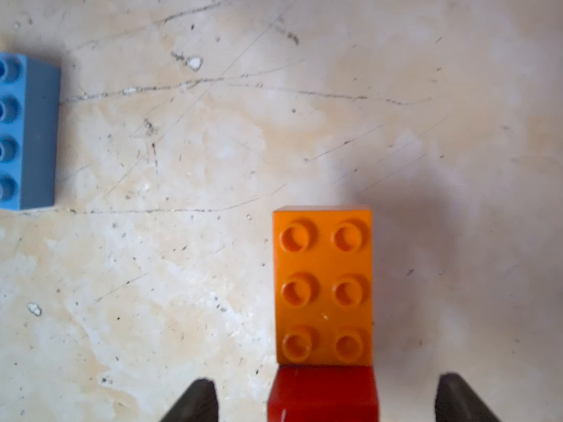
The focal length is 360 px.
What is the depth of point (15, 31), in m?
0.171
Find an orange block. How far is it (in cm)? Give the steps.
Pixel: (320, 237)
Edge pixels: (275, 287), (371, 286)
Apparent span = sqrt((371 - 275)^2 + (287 - 286)^2) = 96 px
Real span ≈ 3.0 cm
Depth = focal length * real span / apparent span = 360 * 3.0 / 96 = 11.2 cm
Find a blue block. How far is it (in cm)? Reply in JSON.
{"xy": [4, 103], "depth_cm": 15.0}
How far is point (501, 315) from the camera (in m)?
0.169
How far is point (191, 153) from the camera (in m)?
0.171
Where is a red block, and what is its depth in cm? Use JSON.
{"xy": [323, 400], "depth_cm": 9.8}
